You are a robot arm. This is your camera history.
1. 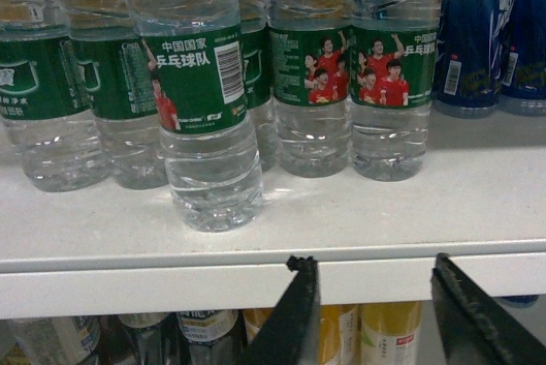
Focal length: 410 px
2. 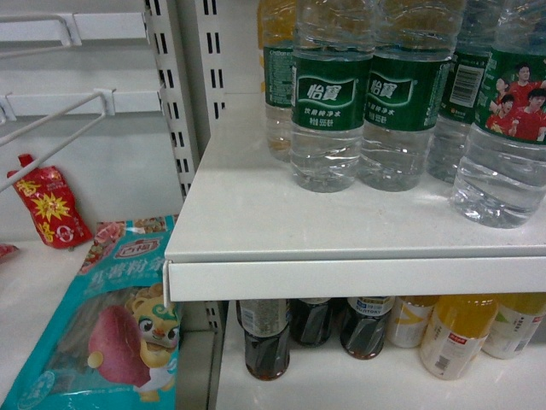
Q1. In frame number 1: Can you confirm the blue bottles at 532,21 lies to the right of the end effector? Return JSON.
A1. {"answer": true}

